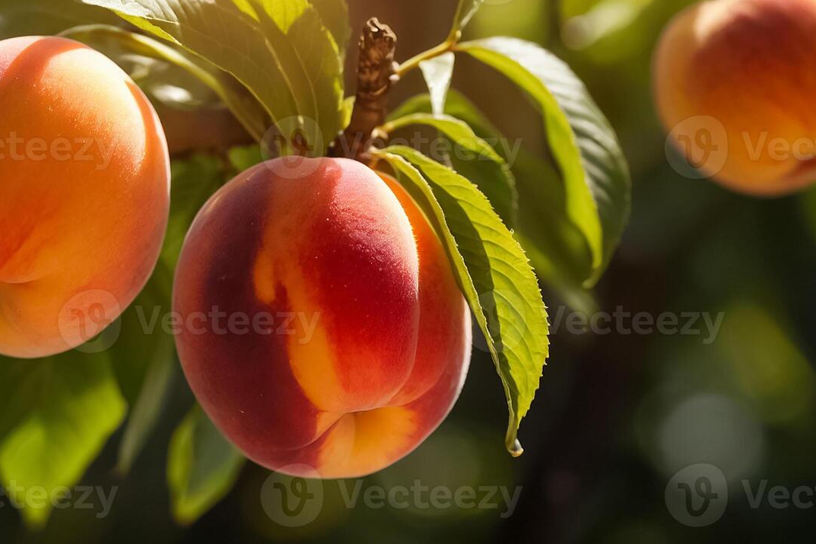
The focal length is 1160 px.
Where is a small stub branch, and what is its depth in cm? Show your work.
Position in the image: (370, 89)
Opposite edges: (356, 159), (382, 24)
Size in pixels = √((382 − 356)² + (159 − 24)²) = 137 px
Real size ≈ 3.4 cm
Distance = focal length × real size / size in pixels = 1160 × 3.4 / 137 = 28.8 cm
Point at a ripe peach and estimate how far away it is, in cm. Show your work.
Position in the image: (23, 193)
Opposite edges: (11, 354), (34, 37)
Size in pixels = √((34 − 11)² + (354 − 37)²) = 318 px
Real size ≈ 7.0 cm
Distance = focal length × real size / size in pixels = 1160 × 7.0 / 318 = 25.5 cm
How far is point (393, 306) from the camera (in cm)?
24.8
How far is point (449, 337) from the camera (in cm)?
26.2
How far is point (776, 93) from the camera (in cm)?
38.8
